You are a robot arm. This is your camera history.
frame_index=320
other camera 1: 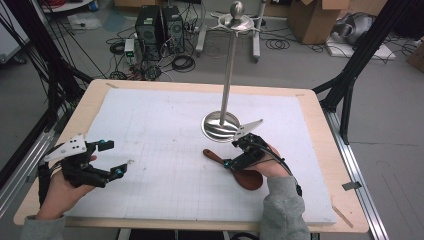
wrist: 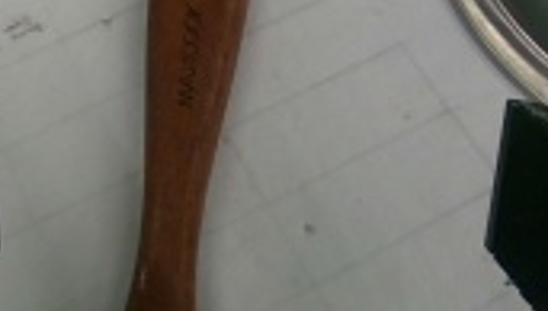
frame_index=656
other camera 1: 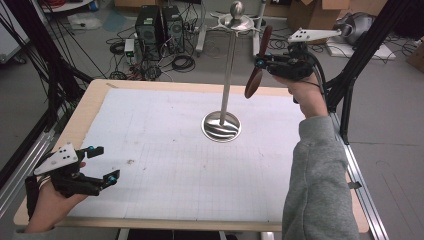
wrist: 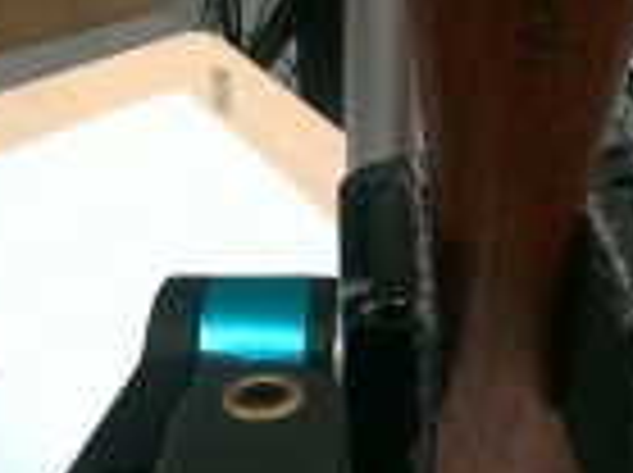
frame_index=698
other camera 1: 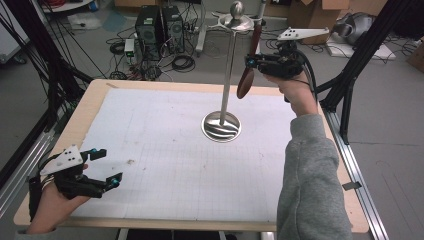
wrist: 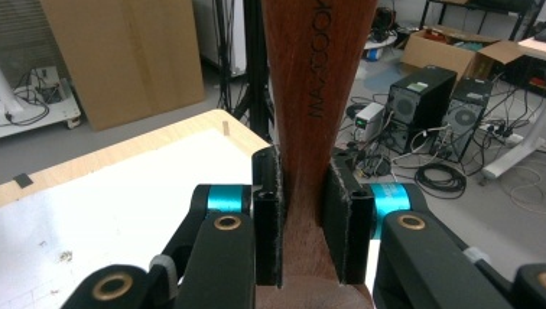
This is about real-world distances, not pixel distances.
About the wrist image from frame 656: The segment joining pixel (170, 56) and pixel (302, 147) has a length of 0.18 meters.
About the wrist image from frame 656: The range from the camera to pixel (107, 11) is 2.21 meters.
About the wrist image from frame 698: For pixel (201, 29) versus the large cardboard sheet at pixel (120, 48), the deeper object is pixel (201, 29).
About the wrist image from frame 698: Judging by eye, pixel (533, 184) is 1.51 meters from the camera.
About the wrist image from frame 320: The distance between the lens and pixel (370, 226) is 0.16 meters.
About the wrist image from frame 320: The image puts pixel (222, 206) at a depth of 0.15 meters.
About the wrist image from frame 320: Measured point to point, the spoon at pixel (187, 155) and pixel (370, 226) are 0.04 meters apart.
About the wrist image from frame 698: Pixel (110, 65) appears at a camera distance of 1.80 meters.
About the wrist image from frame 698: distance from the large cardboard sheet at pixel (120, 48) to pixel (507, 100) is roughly 2.54 meters
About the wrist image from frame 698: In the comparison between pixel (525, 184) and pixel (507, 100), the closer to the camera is pixel (525, 184).
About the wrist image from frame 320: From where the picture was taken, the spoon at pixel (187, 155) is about 0.15 meters away.
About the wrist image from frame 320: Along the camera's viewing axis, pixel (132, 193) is 0.15 meters out.
